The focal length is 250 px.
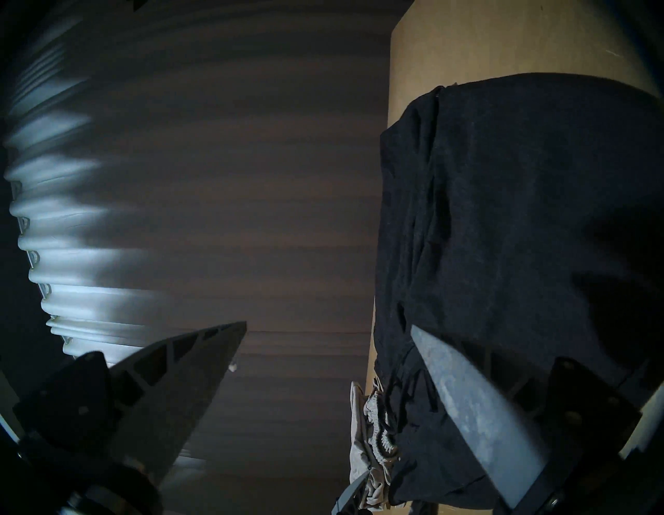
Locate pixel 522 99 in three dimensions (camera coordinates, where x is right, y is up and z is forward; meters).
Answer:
(0.122, 0.098, 0.132)

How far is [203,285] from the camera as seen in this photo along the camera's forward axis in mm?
1217

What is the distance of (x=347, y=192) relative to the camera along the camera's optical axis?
104.0 centimetres

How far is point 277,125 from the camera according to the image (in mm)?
929

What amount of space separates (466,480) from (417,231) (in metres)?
0.24

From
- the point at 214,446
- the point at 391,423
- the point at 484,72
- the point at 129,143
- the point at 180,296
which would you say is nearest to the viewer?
the point at 484,72

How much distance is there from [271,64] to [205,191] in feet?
1.84

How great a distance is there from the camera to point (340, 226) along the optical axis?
1.10 meters

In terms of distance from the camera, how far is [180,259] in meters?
1.16

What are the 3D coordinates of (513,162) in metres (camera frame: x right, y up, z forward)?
(0.123, 0.062, 0.151)

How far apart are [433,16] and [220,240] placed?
1.10 meters

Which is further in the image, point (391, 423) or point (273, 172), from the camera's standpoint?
point (273, 172)

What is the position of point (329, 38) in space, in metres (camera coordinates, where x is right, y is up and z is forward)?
(0.004, 0.784, 0.808)

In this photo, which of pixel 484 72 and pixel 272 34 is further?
pixel 272 34

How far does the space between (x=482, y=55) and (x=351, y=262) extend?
101.0 centimetres

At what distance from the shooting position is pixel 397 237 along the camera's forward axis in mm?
388

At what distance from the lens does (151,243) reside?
1133 mm

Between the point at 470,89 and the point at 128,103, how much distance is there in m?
1.27

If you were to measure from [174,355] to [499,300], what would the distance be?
0.649ft

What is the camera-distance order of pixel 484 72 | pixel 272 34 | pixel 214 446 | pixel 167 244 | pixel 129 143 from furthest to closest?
pixel 214 446 > pixel 167 244 > pixel 129 143 > pixel 272 34 > pixel 484 72

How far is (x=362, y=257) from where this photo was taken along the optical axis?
116.1 centimetres

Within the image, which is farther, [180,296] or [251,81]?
[180,296]

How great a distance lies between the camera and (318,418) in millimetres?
1595
